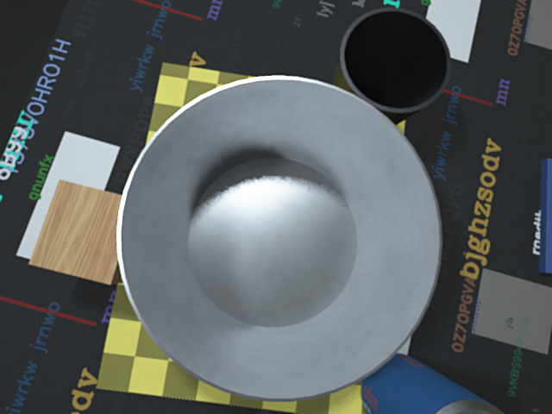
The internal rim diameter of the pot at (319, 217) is 200 millimeters.
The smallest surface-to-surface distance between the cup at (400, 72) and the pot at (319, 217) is 6 millimeters.
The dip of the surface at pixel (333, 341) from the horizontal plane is 78 degrees.
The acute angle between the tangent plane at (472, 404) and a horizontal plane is 45 degrees.
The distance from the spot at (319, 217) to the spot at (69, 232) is 209 millimeters.
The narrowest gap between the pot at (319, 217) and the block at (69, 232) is 7 millimeters.
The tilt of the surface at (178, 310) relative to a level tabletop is 80 degrees.
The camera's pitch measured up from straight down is 9 degrees.
